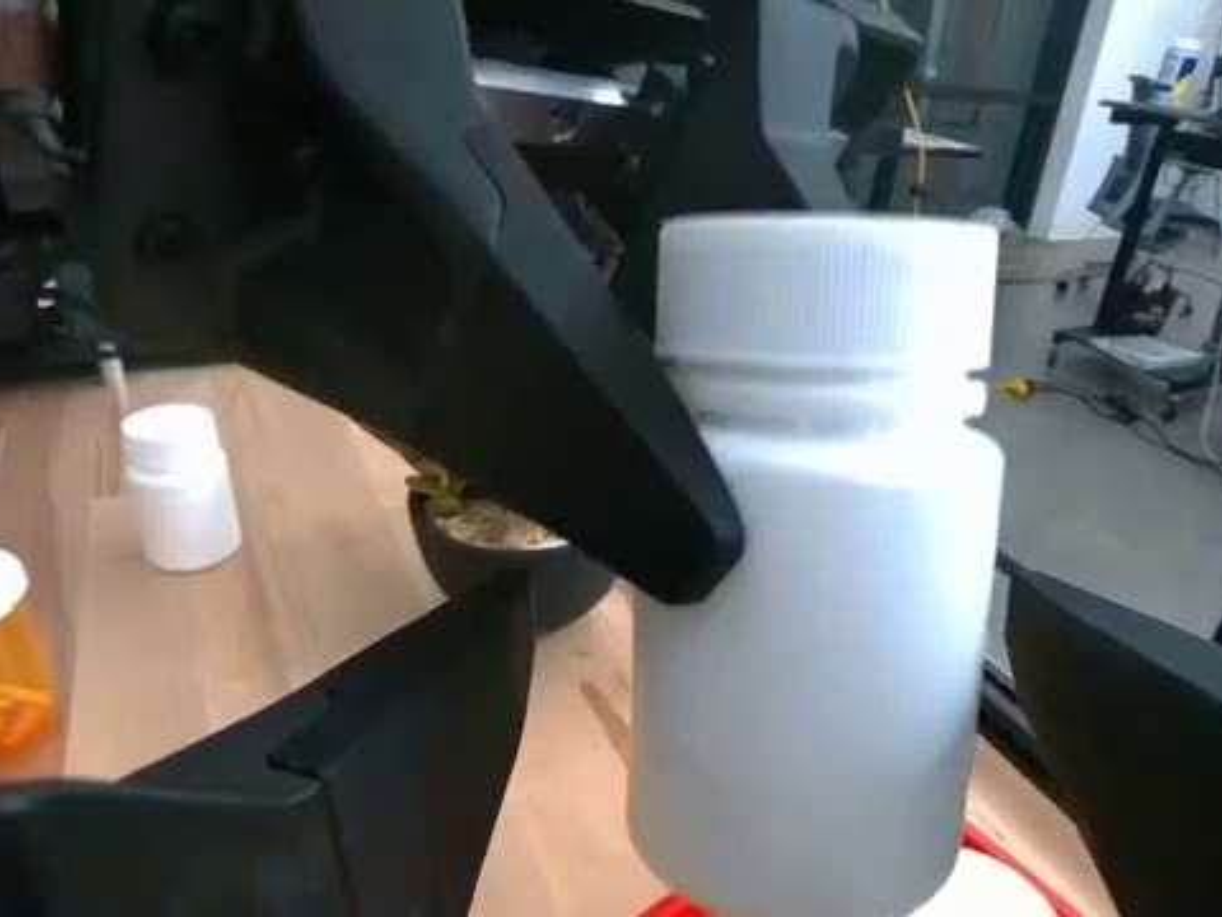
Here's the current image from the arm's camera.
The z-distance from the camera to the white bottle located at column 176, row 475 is 363 mm.
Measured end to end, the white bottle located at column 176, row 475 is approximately 77 mm.
